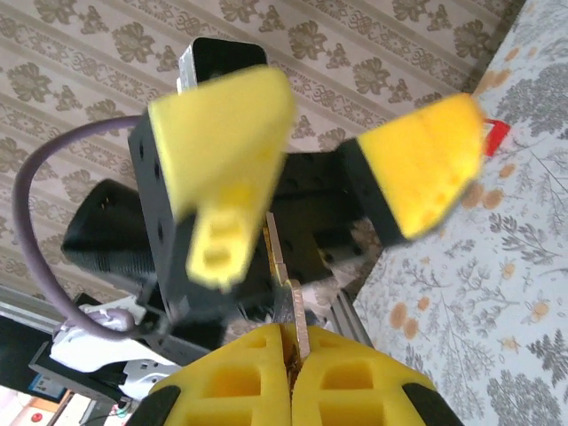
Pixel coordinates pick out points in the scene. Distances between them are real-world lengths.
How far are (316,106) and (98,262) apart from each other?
0.533 meters

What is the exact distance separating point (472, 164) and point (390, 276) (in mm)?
478

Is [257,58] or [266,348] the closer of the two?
[266,348]

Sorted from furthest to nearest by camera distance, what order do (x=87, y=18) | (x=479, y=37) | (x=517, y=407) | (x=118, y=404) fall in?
1. (x=479, y=37)
2. (x=87, y=18)
3. (x=118, y=404)
4. (x=517, y=407)

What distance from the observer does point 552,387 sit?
0.923ft

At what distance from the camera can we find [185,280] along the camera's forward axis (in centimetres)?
10.0

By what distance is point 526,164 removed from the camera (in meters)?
0.406

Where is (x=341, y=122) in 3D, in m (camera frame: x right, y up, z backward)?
(0.104, 0.172, -0.662)

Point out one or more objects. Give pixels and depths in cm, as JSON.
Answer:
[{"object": "key", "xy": [295, 319], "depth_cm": 7.7}]

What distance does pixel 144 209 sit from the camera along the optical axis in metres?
0.107

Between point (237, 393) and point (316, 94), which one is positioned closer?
point (237, 393)

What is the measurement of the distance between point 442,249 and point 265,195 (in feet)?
1.498

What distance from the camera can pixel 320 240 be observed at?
17.3cm

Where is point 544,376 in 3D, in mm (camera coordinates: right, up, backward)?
(218, -139, -290)

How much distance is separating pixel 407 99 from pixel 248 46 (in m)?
0.555

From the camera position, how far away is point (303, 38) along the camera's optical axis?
62.0cm

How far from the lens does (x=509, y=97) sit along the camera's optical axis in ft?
1.595

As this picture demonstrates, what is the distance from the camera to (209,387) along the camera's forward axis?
6.5 cm
